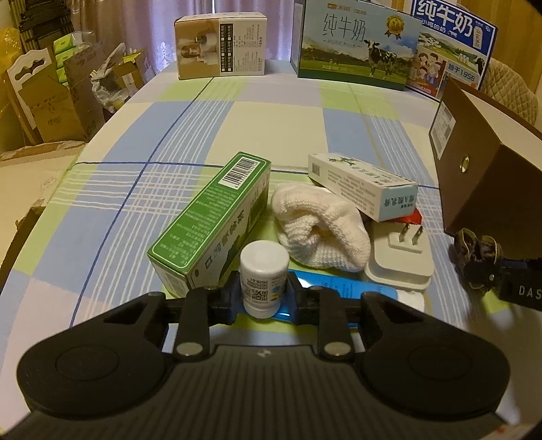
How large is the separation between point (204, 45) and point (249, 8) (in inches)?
39.82

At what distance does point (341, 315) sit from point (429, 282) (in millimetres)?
139

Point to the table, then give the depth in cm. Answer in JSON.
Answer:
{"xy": [135, 189], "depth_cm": 24.8}

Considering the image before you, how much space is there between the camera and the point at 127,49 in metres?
1.13

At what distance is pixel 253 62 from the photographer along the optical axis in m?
0.45

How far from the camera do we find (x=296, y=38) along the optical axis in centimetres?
43.7

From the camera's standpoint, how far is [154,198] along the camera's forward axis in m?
0.24

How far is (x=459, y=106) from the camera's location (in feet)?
0.76

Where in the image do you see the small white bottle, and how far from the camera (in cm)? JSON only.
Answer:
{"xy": [263, 277], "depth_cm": 12.4}

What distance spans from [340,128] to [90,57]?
111.4 cm

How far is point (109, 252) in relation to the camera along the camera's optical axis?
0.639 feet

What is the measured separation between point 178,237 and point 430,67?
67.0cm

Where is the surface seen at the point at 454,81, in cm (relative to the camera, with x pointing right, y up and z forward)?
(30.4, 21.6, 27.5)

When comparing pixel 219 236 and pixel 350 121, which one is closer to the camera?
pixel 219 236

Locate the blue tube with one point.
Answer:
(340, 288)

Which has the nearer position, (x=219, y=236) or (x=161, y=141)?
(x=219, y=236)

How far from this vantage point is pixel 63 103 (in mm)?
689

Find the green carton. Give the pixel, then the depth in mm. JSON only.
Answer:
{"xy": [210, 223], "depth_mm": 151}

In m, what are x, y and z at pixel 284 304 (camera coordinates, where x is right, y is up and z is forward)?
(0.013, -0.059, 0.162)

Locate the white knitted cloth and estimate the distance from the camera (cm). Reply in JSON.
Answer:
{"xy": [318, 230], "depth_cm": 18.0}

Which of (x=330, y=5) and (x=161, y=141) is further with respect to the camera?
(x=330, y=5)

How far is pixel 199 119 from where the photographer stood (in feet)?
1.12
